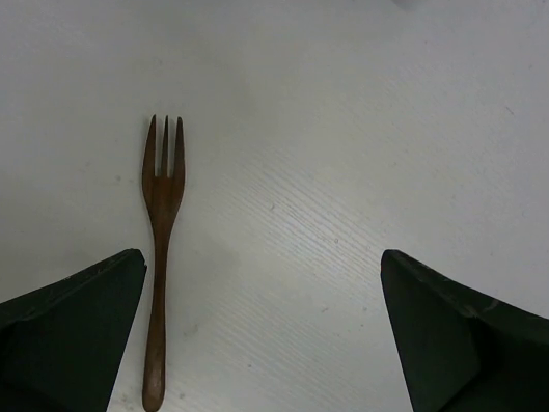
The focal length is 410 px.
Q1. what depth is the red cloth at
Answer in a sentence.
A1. This photo doesn't show any red cloth.

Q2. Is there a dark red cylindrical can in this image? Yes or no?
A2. no

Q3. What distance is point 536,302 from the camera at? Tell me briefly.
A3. Somewhere near 305 mm.

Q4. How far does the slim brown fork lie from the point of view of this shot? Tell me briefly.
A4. Approximately 227 mm.

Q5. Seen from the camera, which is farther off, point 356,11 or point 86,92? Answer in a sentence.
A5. That would be point 356,11.

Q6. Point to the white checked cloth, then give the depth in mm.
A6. I can't tell, because I don't see any white checked cloth.

